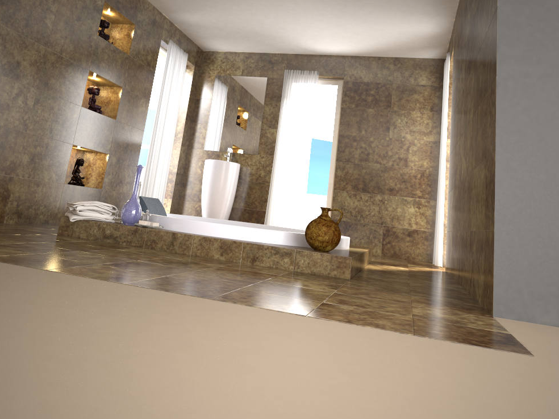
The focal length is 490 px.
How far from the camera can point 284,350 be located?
125cm

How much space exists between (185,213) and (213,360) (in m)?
5.75

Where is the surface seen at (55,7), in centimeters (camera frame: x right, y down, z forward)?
(-190, -168, 388)

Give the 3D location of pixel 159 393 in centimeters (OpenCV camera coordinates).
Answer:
(-19, 29, 88)

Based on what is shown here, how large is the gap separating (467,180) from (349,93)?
3283 millimetres

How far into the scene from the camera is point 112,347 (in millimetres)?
1092

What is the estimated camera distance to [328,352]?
1275 millimetres

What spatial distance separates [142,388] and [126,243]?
2.58 m

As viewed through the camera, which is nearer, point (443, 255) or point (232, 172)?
point (443, 255)

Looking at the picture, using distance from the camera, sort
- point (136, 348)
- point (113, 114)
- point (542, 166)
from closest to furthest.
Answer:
1. point (136, 348)
2. point (542, 166)
3. point (113, 114)

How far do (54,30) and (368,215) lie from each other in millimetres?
4033

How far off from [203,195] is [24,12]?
3.16m

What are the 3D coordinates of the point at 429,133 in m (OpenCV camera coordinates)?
(1.85, -0.93, 6.01)

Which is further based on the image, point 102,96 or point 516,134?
point 102,96

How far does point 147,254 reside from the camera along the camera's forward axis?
297 cm

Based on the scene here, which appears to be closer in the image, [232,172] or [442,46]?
[442,46]

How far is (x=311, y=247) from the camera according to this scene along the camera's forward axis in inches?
127

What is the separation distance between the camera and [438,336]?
1.63 metres

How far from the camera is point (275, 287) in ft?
7.42

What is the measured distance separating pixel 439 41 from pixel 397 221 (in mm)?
2195

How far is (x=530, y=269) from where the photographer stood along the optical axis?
2.20 meters

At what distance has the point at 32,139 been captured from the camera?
397 centimetres

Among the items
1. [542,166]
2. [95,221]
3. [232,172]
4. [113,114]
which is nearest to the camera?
[542,166]
